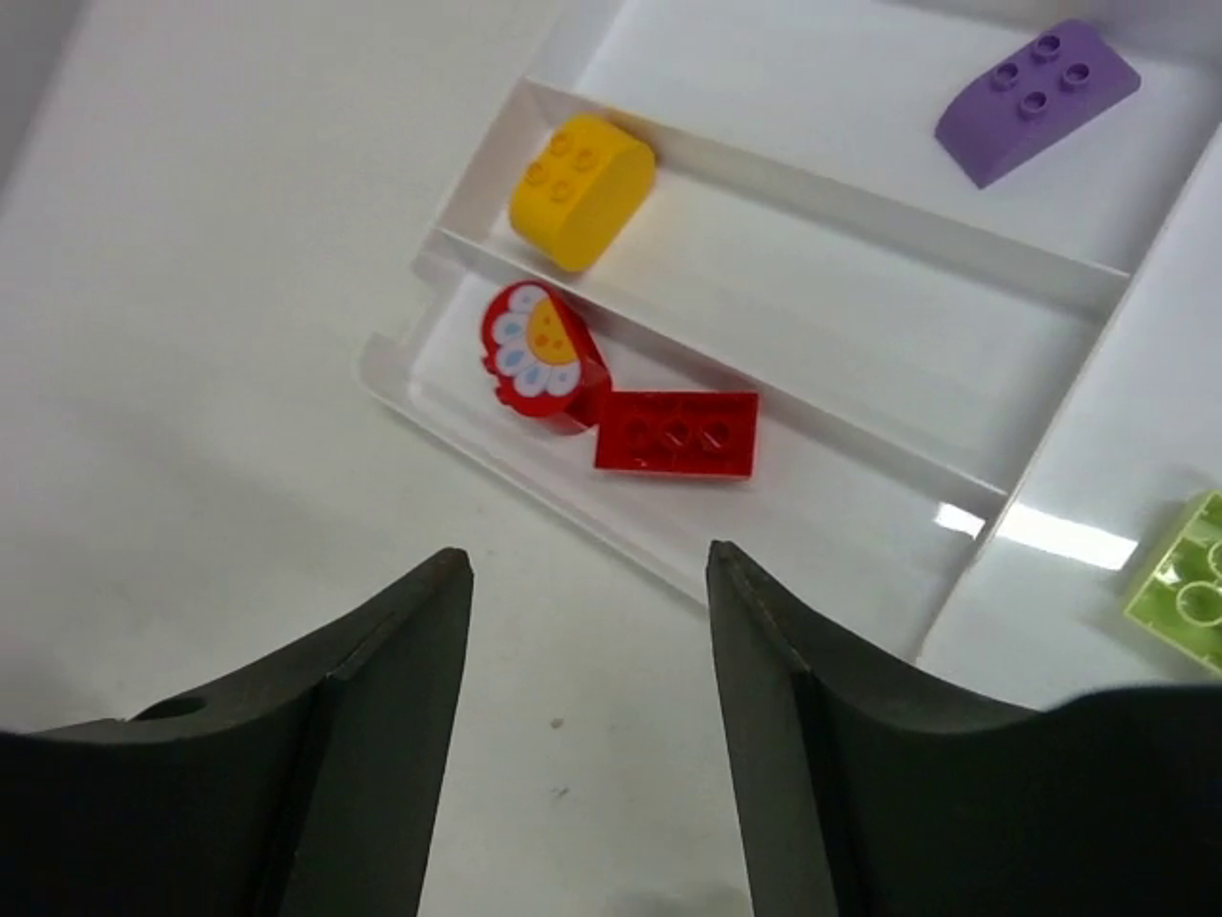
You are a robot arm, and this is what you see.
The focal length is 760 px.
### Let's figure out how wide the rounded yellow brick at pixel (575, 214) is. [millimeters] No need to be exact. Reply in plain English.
59 millimeters, roughly.

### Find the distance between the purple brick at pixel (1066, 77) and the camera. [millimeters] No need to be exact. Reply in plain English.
262 millimeters from the camera.

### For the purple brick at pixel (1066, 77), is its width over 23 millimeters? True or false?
true

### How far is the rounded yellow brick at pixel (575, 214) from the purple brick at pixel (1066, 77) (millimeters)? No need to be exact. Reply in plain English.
185 millimeters

